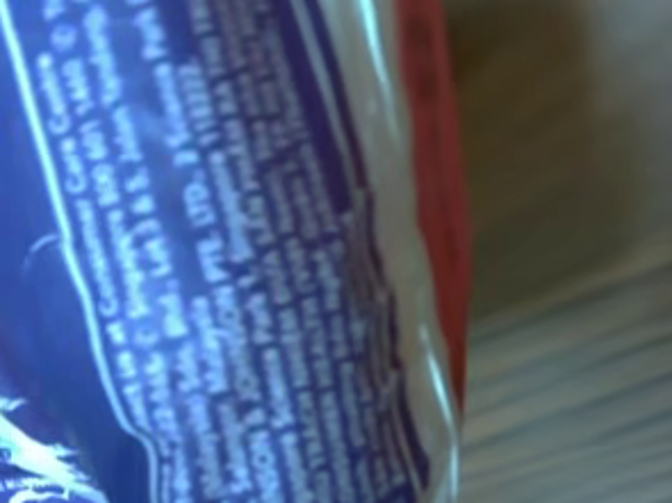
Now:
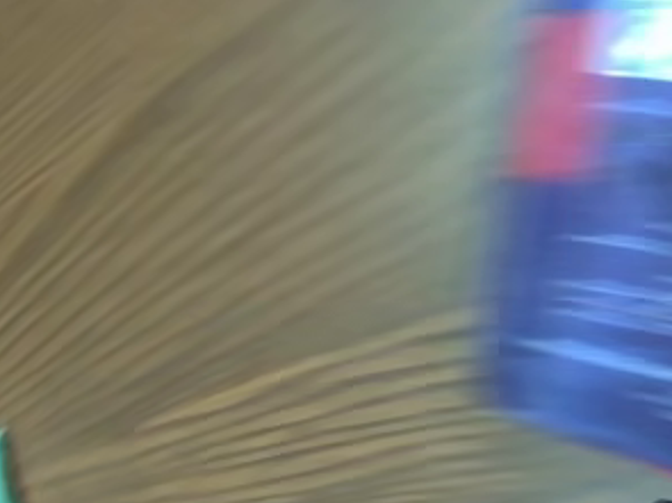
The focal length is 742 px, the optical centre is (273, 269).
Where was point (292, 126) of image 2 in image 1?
hidden
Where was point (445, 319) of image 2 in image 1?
hidden
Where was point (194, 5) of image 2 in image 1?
hidden
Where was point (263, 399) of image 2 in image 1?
hidden
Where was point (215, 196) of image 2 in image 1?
hidden
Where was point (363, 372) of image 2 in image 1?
hidden
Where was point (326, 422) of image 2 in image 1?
out of view
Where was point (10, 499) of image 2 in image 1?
out of view
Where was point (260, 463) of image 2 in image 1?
out of view
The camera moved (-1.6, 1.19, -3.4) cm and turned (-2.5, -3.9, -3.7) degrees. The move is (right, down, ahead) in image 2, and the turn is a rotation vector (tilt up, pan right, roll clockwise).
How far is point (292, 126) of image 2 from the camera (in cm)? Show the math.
Same point in image 1: hidden, so can't triangulate
Depth ≈ 26.5 cm
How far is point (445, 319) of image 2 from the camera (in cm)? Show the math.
Same point in image 1: hidden, so can't triangulate
Depth ≈ 25.8 cm
